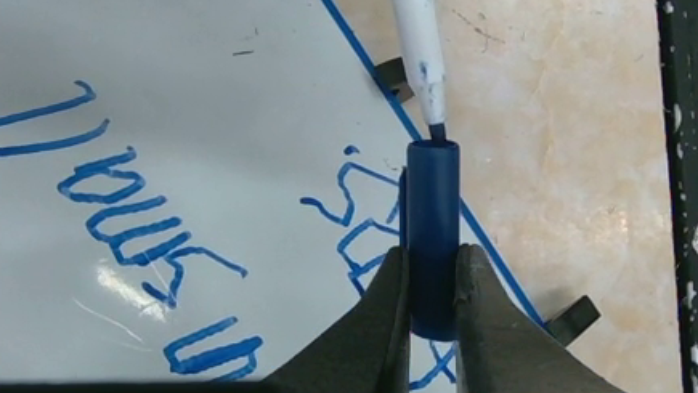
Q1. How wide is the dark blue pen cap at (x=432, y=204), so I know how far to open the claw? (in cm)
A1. around 1.1 cm

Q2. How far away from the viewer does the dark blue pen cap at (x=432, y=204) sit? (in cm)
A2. around 13.9 cm

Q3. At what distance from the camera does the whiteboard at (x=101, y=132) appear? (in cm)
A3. around 23.0 cm

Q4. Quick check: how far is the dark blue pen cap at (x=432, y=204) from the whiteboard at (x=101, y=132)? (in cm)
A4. around 14.5 cm

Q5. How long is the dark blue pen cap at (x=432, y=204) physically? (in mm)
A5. around 40 mm

